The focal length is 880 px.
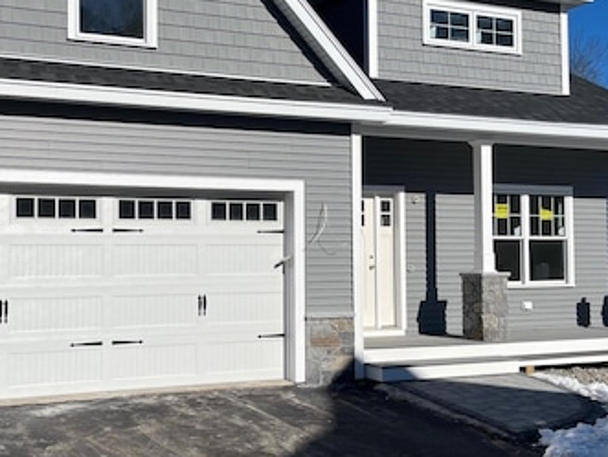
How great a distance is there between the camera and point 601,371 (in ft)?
43.1

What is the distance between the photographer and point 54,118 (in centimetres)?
906

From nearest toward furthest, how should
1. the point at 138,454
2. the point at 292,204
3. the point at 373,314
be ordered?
the point at 138,454 < the point at 292,204 < the point at 373,314

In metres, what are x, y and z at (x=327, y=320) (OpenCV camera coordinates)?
(0.28, 1.10, 10.66)

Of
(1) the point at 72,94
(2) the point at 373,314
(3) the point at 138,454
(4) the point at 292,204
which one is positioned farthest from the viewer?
(2) the point at 373,314

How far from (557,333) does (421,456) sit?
584cm

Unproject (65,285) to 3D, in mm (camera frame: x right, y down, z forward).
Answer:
(-2571, 616, 9256)

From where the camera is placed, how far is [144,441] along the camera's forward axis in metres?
7.91

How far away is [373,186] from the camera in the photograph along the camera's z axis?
498 inches

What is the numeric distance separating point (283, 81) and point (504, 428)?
15.3 feet

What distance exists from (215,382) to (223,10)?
4.38 metres

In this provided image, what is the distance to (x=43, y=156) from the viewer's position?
29.5 ft

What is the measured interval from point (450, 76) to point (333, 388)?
5301 millimetres

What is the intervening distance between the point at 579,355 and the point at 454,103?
395cm

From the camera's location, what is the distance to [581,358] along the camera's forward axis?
42.1ft

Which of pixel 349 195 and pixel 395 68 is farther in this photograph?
pixel 395 68

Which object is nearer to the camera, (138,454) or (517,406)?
(138,454)

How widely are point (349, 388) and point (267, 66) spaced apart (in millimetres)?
3995

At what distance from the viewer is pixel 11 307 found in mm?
8947

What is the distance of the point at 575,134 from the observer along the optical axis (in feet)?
42.5

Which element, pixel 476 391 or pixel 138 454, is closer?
pixel 138 454

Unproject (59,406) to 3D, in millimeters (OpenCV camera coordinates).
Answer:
(-2518, 1842, 8873)

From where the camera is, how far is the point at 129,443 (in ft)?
25.6
